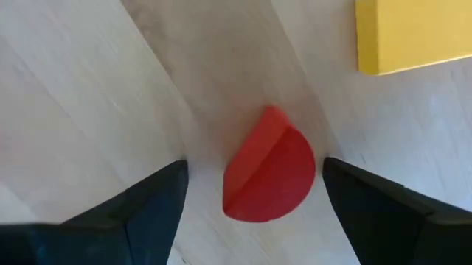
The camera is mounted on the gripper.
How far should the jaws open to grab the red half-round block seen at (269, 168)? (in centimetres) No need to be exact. 3 centimetres wide.
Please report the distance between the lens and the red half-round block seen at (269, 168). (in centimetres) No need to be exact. I'd estimate 9 centimetres.
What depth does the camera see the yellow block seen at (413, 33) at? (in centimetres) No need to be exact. It's roughly 8 centimetres from the lens.
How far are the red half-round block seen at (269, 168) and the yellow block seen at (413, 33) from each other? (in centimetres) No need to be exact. Somewhere around 7 centimetres.
